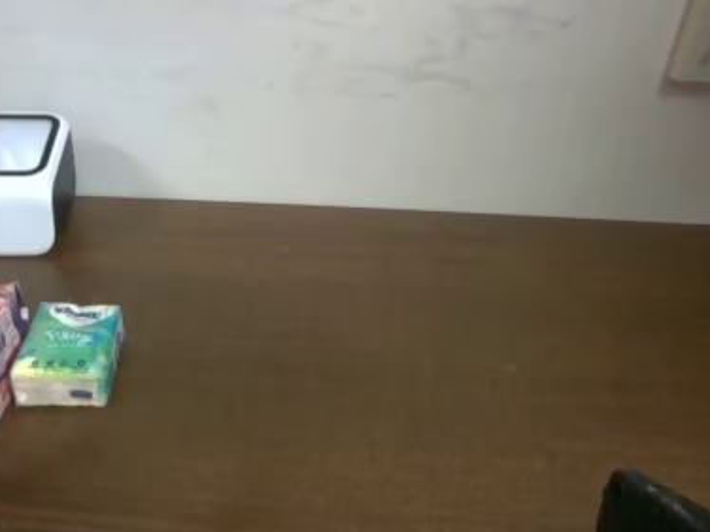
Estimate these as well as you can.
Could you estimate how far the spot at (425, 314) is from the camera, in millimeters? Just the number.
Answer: 474
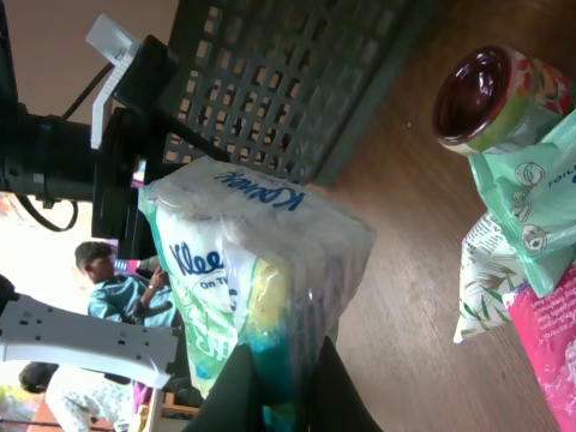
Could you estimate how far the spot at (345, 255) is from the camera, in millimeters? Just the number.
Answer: 88
